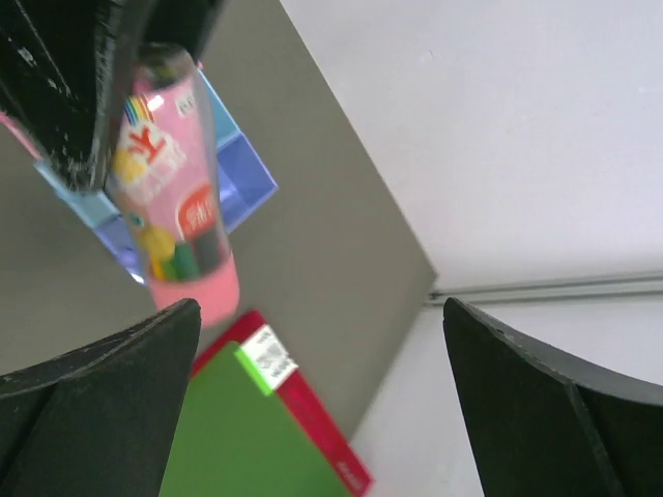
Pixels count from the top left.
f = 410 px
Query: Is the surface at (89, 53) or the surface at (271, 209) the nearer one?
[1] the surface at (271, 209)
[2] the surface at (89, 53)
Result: [2] the surface at (89, 53)
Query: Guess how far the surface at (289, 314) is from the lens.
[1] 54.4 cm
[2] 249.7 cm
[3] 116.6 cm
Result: [1] 54.4 cm
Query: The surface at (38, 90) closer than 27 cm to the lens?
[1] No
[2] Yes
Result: [2] Yes
